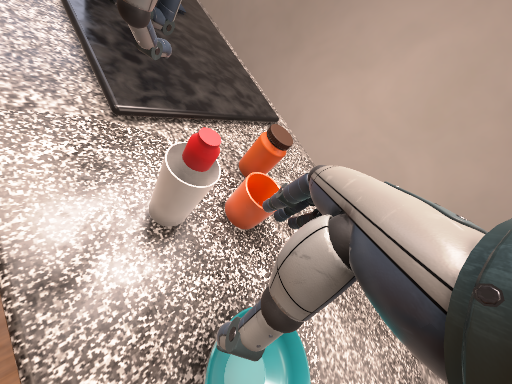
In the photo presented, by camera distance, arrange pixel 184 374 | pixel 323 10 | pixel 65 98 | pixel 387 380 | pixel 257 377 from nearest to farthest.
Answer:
pixel 184 374 < pixel 257 377 < pixel 65 98 < pixel 387 380 < pixel 323 10

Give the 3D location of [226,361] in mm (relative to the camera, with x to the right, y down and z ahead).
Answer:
(-42, 243, 293)

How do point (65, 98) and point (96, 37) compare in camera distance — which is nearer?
point (65, 98)

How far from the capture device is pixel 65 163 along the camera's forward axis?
31.7 cm

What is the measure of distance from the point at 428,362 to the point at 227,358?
1.069 ft

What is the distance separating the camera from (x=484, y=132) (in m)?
0.685

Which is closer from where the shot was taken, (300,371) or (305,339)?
(300,371)

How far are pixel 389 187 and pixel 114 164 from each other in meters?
0.413

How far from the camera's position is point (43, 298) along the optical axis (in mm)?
234

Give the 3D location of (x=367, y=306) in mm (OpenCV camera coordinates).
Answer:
(291, 299, 533)

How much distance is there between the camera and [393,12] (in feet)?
2.536

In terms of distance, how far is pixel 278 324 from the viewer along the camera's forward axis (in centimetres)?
9.0

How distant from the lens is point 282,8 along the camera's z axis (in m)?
1.057

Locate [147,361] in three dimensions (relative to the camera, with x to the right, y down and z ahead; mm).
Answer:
(-135, 211, 254)

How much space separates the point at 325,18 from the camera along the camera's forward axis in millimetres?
933

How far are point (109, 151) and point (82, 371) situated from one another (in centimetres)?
31.3

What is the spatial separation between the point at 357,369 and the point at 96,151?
0.652m

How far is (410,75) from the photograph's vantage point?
0.779 metres

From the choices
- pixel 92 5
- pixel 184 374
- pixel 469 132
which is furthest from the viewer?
pixel 469 132

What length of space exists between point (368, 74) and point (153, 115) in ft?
2.906

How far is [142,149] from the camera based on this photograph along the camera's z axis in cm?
40.5

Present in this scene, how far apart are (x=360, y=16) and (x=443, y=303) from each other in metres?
1.164

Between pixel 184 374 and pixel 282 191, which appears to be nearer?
pixel 282 191
